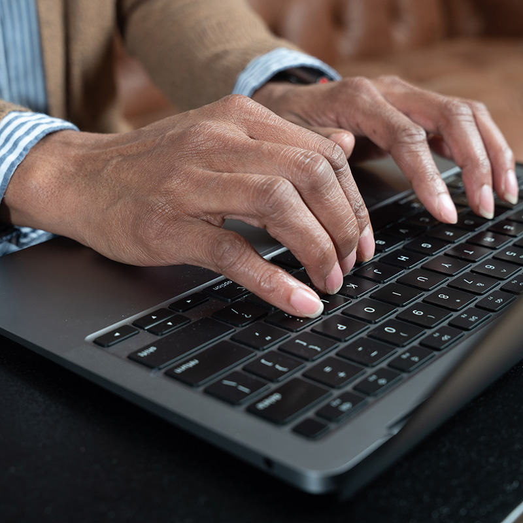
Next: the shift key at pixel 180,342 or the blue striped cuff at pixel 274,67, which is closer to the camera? The shift key
